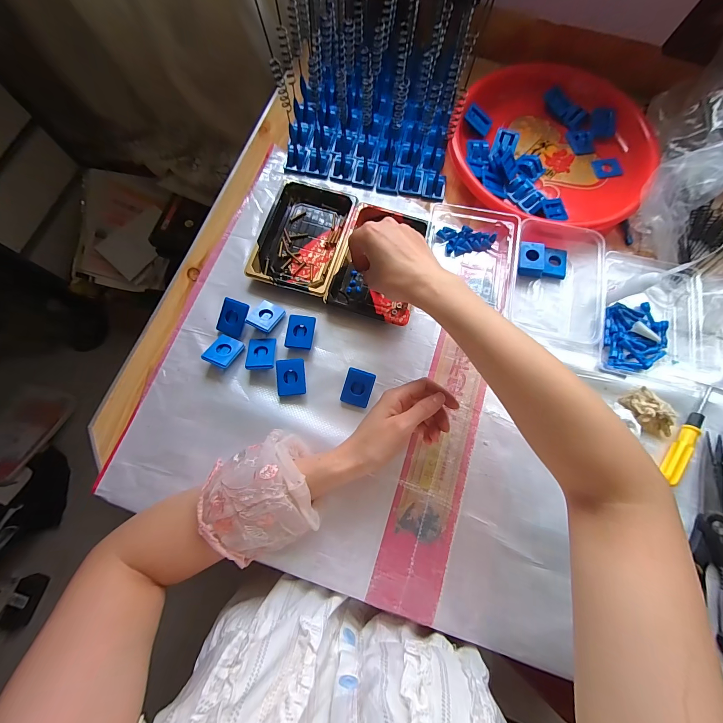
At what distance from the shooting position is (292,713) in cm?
22.9

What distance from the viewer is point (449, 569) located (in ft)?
1.134

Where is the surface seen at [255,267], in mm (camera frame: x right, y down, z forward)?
(-143, -127, 430)

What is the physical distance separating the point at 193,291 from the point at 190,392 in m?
0.137

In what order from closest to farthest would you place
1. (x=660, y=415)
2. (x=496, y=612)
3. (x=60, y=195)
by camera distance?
(x=496, y=612), (x=660, y=415), (x=60, y=195)

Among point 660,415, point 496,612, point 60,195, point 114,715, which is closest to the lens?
point 114,715

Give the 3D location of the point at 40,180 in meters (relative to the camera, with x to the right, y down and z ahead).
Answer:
(-0.819, -0.462, 0.812)

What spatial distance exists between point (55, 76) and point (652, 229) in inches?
51.81

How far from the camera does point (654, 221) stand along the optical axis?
44.9 centimetres

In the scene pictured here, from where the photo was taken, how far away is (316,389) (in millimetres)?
400

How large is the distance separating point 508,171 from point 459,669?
1.986 feet

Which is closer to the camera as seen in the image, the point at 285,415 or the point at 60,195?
the point at 285,415

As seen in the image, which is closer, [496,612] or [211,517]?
[211,517]

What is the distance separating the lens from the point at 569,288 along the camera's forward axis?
447mm

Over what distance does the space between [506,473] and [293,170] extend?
51.8 centimetres

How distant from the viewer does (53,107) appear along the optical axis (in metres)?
0.798

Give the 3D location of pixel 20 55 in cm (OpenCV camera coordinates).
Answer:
(-76.7, -68.8, 71.5)

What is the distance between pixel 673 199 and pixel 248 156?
60.9cm

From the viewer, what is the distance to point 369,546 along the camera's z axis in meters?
0.354

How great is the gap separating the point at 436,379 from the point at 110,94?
3.947ft

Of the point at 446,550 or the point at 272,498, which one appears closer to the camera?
the point at 272,498

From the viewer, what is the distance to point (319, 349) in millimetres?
411

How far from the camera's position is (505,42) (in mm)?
530
